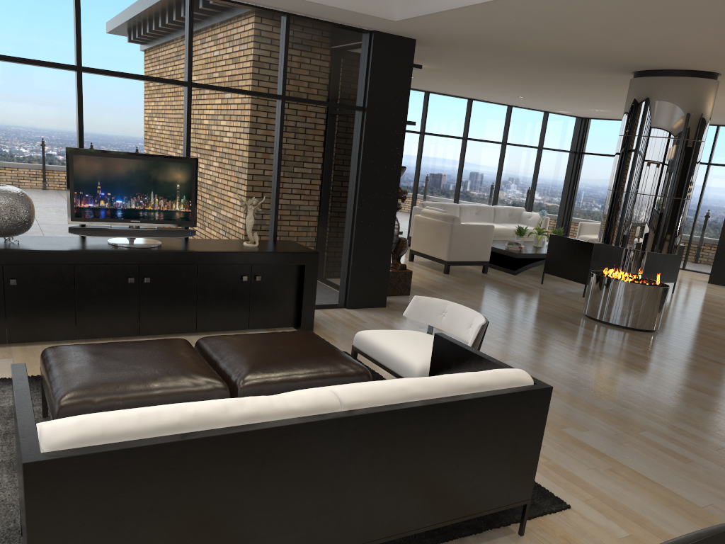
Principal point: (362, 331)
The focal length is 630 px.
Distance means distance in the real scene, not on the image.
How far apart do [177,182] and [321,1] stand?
6.10 feet

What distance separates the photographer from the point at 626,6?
416cm

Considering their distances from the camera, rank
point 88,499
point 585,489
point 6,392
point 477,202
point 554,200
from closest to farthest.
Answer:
point 88,499 < point 585,489 < point 6,392 < point 477,202 < point 554,200

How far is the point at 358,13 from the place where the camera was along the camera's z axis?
5.24m

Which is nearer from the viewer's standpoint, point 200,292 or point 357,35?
point 200,292

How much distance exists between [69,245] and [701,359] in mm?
5815

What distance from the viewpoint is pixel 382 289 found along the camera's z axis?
683 centimetres

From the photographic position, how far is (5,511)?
268 cm

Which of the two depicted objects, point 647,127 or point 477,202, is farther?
point 477,202

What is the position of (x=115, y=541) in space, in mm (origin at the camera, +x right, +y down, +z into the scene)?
(-748, 635, 1896)

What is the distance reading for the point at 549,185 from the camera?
43.1 feet

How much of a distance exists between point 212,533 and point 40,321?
3.29m

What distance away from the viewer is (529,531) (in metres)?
2.96

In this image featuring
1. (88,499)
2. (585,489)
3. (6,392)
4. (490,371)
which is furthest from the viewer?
(6,392)

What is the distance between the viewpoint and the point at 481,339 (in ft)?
13.5

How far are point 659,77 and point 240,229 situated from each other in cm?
456

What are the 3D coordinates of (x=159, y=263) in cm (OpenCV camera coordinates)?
(-158, -54, 487)

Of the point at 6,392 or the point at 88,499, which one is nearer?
the point at 88,499

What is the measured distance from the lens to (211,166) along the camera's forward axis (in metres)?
5.63

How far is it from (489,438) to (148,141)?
413 centimetres

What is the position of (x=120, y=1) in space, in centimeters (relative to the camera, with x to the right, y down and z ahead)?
(-190, -259, 491)

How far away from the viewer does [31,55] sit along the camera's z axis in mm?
4720

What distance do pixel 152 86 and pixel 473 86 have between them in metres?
5.80
